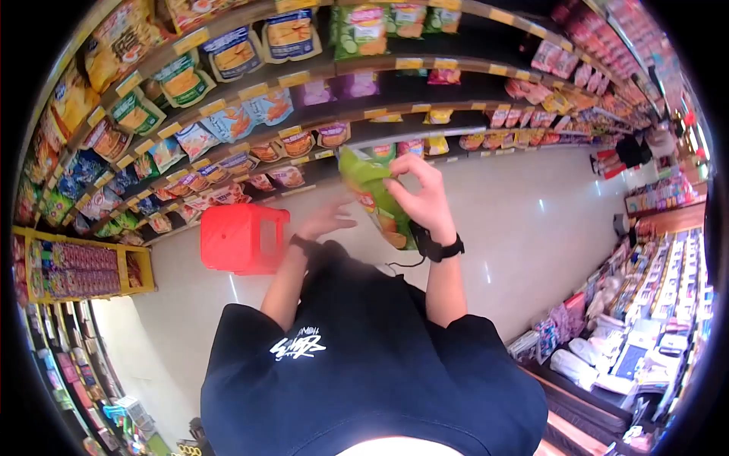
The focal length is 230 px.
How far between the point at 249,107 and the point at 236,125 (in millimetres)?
89

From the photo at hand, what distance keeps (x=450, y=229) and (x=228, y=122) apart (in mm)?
750

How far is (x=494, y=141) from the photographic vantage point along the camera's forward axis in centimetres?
135.9

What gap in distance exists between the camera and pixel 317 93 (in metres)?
0.70

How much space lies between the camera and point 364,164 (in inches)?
14.30

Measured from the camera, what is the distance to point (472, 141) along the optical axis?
131.8cm

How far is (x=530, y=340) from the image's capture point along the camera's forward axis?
119.7 centimetres

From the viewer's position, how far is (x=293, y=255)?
1.474ft

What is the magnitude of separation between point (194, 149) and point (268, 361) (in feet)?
2.64

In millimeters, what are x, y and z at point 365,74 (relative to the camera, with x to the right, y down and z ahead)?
(-7, -549, 679)

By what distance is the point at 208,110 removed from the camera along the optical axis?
1.551 ft

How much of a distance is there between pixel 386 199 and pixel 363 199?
0.178 feet

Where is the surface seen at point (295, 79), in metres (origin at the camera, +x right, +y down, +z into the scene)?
(-0.196, -0.411, 0.510)

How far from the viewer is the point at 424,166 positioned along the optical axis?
0.30 metres

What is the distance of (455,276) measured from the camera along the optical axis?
357 millimetres

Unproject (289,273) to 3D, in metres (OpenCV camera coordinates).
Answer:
(-0.150, 0.079, 0.430)

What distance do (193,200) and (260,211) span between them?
436 mm
